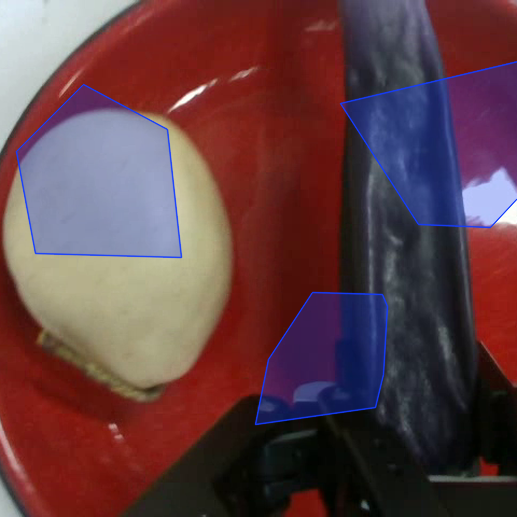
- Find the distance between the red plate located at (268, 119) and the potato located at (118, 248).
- Just about 9.2 cm.
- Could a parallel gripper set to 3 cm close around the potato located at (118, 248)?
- Nope
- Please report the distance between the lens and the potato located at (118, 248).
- Estimated at 19.0 cm.
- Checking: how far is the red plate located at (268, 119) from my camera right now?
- 25.4 cm, roughly.
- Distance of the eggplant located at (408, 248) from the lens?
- It's about 16.0 cm away.
